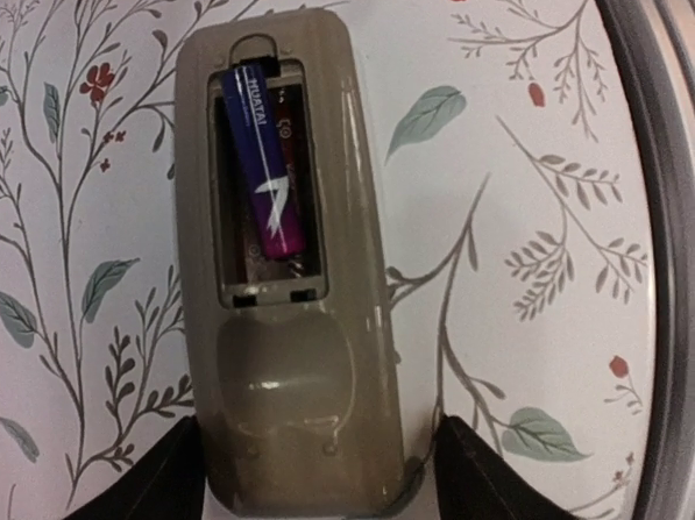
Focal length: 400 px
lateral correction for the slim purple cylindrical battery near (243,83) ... left
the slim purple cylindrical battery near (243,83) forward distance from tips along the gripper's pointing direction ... 29mm
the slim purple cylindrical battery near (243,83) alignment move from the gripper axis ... left by 18mm and up by 82mm
